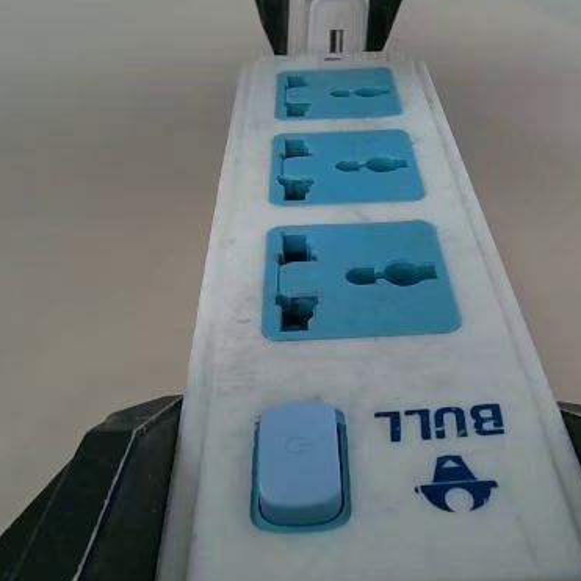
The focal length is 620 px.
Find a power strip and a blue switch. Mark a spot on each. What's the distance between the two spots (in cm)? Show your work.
Power strip: pixel (384, 519), depth ≈ 7.4 cm
Blue switch: pixel (301, 475), depth ≈ 7.6 cm
Gap in the image plane ≈ 1.1 cm
Depth gap = 7.6 − 7.4 = 0.2 cm
Distance = √(gap in the image plane² + depth gap²) = √(1.1² + 0.2²) = 1.1 cm
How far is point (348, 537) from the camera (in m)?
0.073
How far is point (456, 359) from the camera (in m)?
0.091
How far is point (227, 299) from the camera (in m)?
0.104
